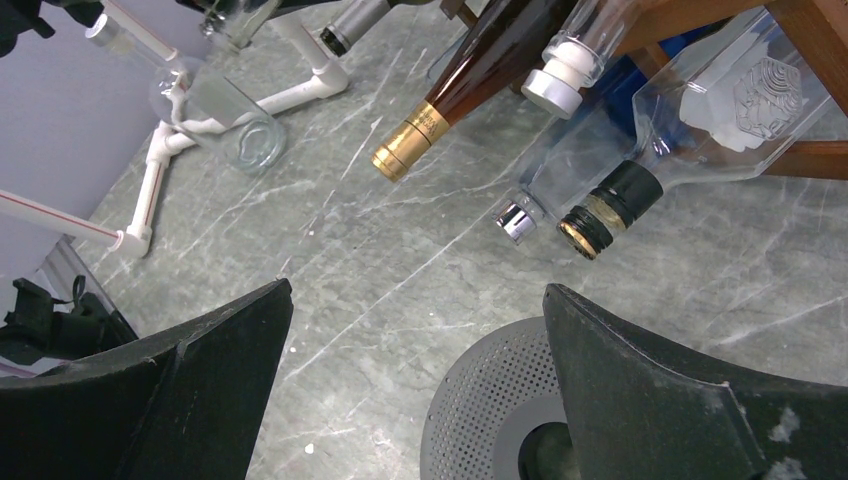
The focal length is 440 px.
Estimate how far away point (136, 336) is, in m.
0.612
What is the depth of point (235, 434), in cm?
10.8
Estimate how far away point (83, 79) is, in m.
0.730
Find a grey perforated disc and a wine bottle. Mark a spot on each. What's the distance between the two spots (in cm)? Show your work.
Grey perforated disc: pixel (496, 400), depth ≈ 31.5 cm
Wine bottle: pixel (728, 104), depth ≈ 21.5 cm
Gap in the image plane ≈ 21.1 cm
Depth gap = 31.5 − 21.5 = 10.0 cm
Distance = √(gap in the image plane² + depth gap²) = √(21.1² + 10.0²) = 23.3 cm
